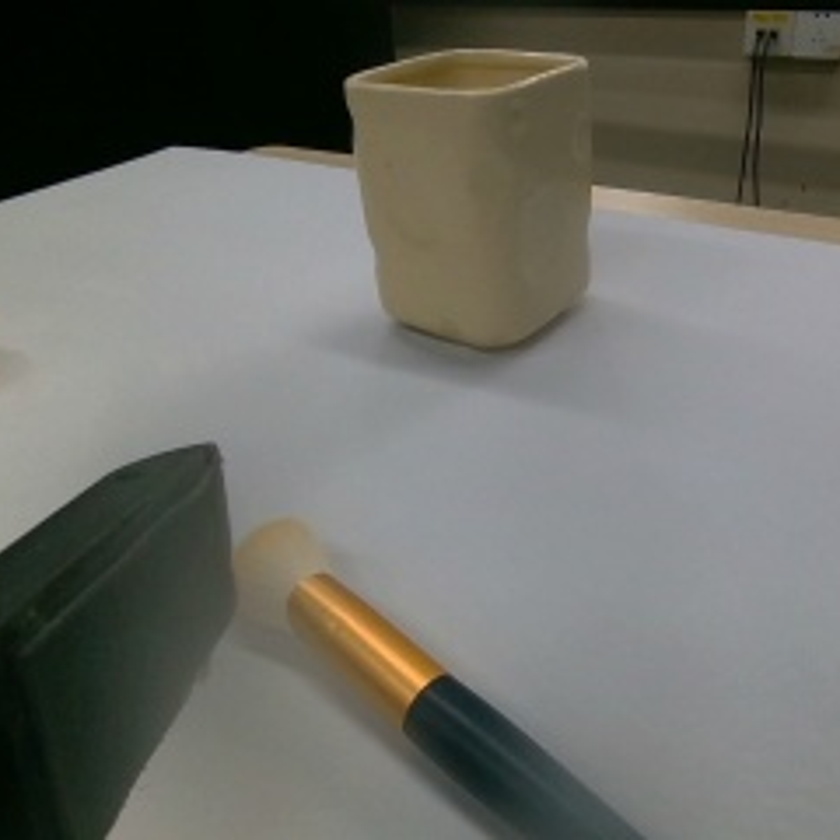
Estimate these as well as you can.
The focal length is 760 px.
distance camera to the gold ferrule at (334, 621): 7.3 in.
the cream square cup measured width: 3.7 in.
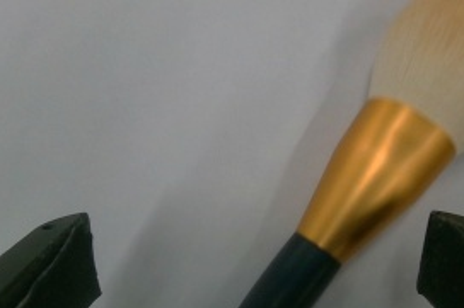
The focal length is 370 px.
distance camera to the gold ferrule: 4.0 in.
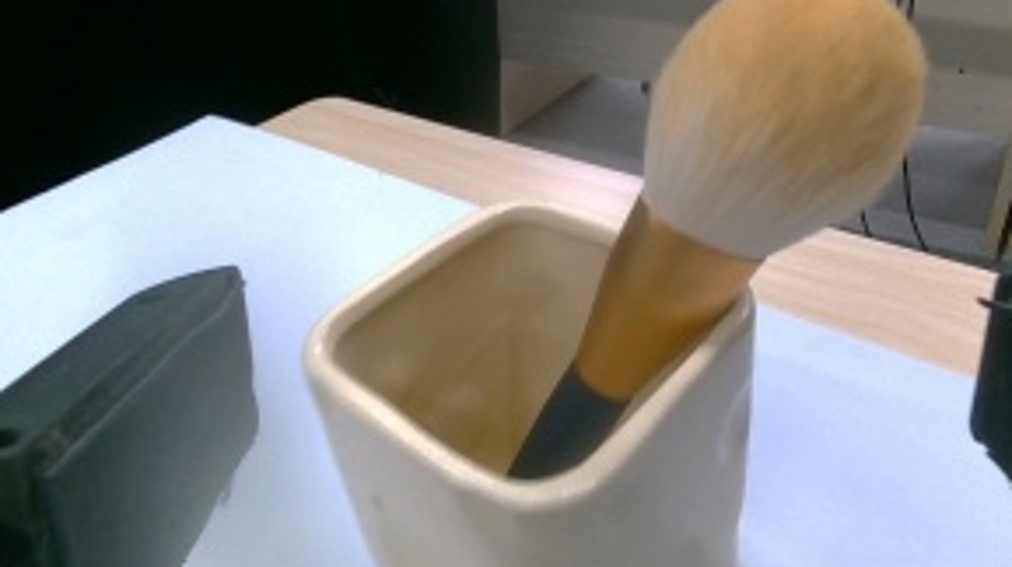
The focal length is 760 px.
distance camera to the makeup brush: 5.0 in.
